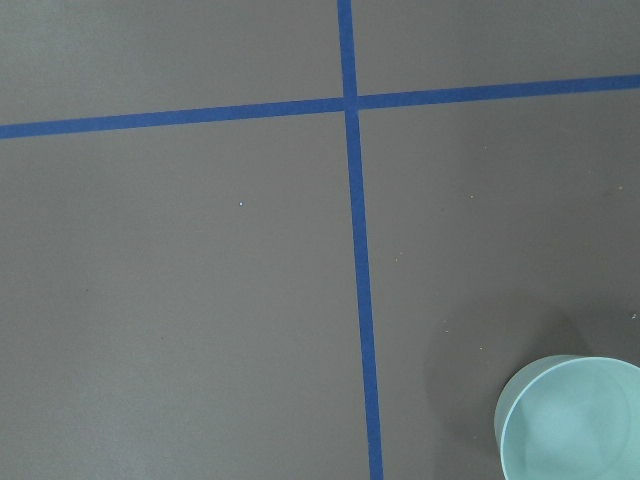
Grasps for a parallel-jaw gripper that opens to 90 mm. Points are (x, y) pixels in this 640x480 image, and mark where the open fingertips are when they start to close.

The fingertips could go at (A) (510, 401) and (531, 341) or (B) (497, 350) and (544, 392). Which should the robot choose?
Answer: B

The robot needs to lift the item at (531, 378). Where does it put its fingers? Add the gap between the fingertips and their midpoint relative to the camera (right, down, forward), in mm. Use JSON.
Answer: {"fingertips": [[502, 360], [530, 389]], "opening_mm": 29, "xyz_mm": [142, 96, 334]}

